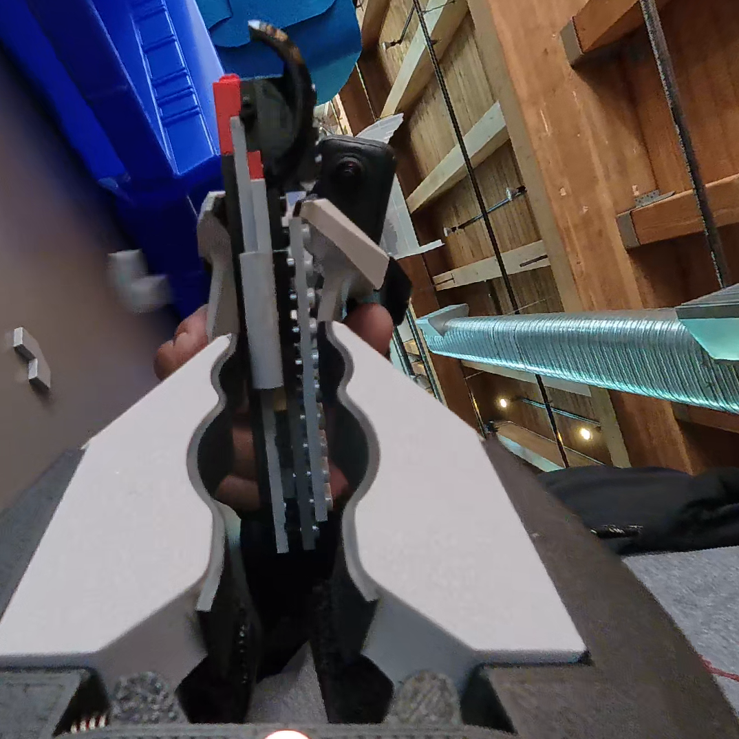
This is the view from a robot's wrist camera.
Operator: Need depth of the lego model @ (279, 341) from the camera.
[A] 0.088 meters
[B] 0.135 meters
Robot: B
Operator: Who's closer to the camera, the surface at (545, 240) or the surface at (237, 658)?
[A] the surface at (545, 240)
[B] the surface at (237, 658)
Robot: B
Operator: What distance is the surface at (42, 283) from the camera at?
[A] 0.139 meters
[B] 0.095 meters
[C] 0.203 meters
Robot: C
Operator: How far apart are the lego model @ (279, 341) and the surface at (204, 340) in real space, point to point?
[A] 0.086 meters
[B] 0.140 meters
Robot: A
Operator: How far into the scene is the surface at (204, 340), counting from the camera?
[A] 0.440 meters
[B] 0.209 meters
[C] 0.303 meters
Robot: B
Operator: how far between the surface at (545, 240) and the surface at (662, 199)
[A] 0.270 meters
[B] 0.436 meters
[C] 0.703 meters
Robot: C
